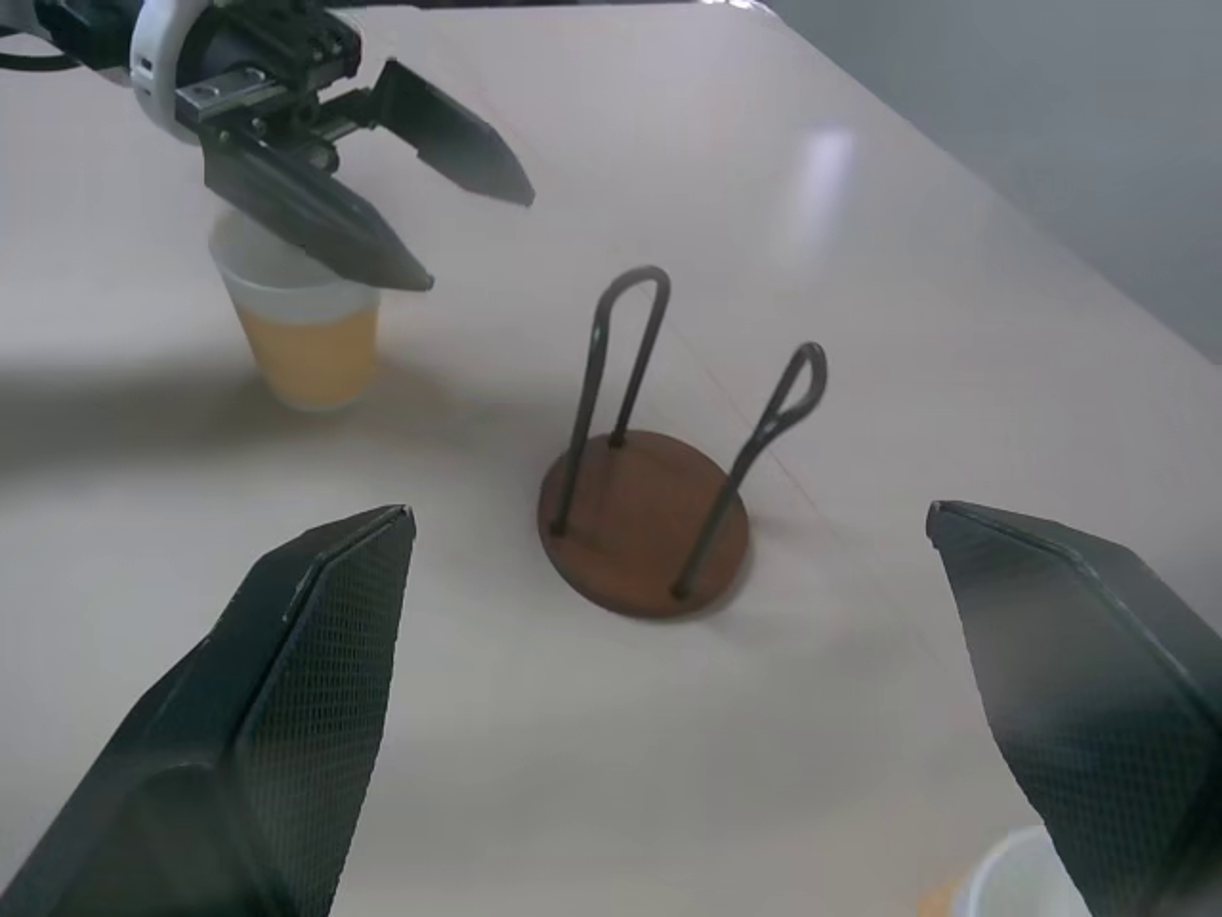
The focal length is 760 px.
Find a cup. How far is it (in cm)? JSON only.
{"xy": [308, 319], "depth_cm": 32.1}
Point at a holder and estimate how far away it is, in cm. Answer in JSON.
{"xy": [625, 497], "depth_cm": 36.9}
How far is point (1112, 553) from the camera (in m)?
0.076
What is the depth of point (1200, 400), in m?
0.523
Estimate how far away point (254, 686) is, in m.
0.062
